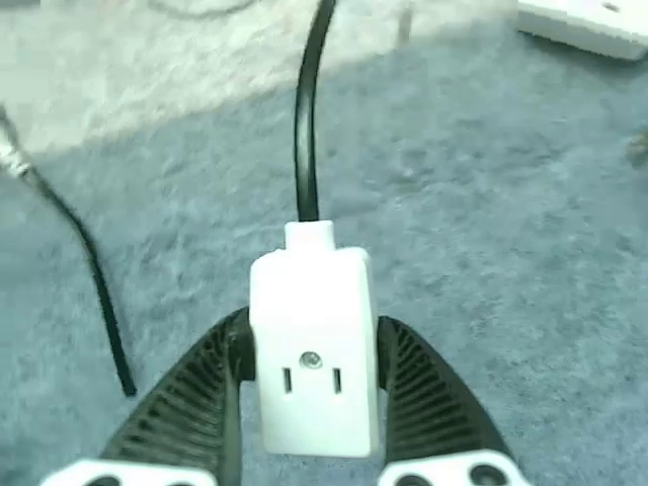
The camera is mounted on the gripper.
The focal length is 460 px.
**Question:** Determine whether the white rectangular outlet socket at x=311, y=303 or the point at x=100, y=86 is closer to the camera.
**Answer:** The white rectangular outlet socket at x=311, y=303.

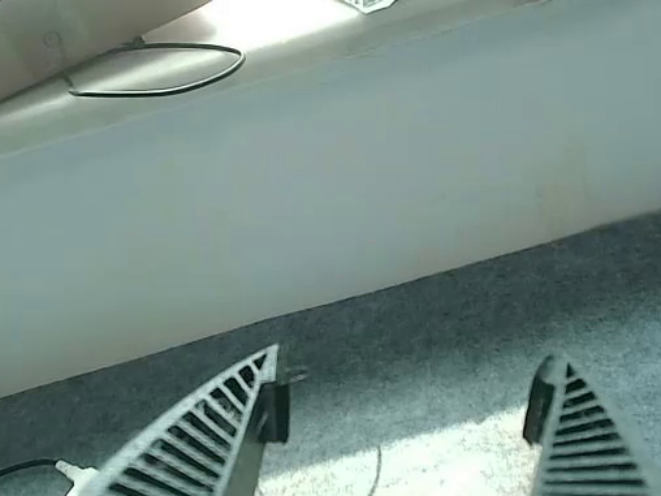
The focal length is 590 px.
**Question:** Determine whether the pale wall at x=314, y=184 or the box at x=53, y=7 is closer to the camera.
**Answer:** The box.

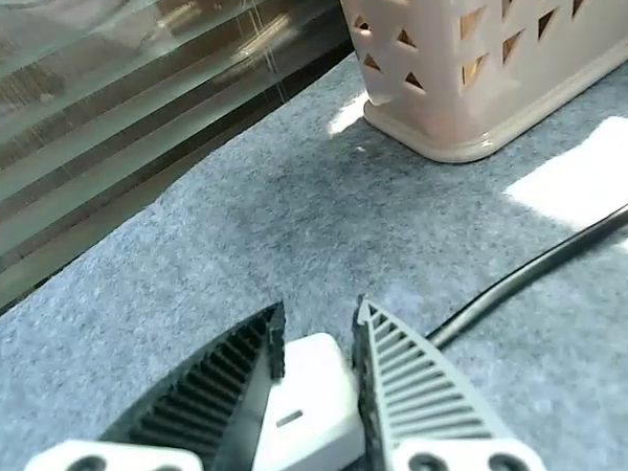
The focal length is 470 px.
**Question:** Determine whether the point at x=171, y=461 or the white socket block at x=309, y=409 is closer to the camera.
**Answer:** The point at x=171, y=461.

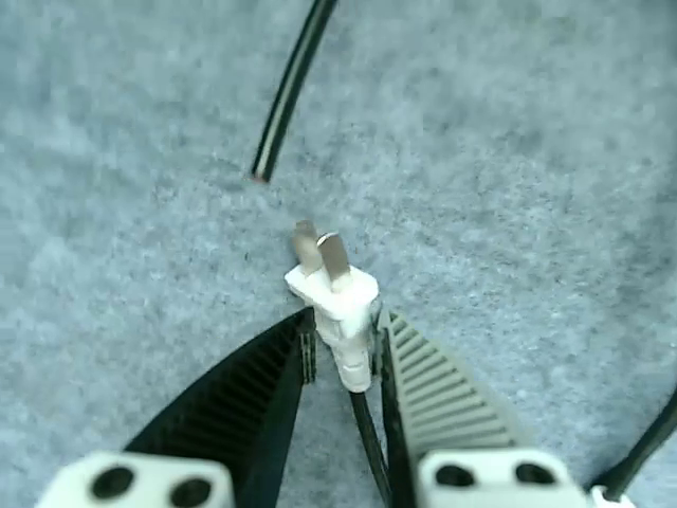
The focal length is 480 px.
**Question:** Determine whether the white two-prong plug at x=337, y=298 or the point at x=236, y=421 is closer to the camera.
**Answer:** The point at x=236, y=421.

